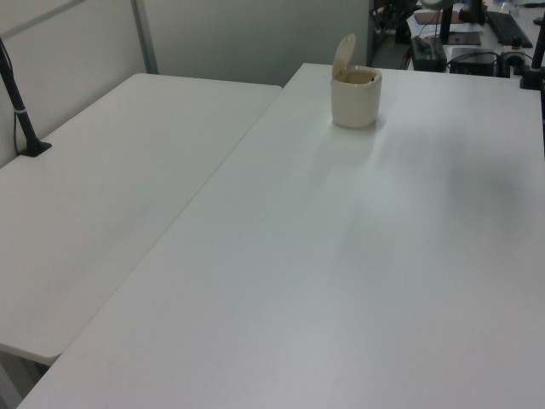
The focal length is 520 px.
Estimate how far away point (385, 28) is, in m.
1.301
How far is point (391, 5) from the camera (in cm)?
122.0
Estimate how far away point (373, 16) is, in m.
1.246
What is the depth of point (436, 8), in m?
1.050
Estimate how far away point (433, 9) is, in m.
1.066
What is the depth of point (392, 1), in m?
1.211
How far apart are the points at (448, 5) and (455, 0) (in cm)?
1.8
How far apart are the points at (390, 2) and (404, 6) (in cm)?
3.3
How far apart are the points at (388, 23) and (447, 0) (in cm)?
26.4
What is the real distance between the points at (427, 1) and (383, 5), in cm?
21.3
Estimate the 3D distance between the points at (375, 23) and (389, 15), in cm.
3.9
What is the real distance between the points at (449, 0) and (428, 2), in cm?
4.0
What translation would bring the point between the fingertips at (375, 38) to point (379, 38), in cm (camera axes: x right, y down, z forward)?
0.7, 0.2, -0.7
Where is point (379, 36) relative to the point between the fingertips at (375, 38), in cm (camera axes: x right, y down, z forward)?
0.4, 0.1, -2.5
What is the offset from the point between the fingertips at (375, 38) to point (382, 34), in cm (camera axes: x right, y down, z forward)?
1.3, -0.4, -2.2
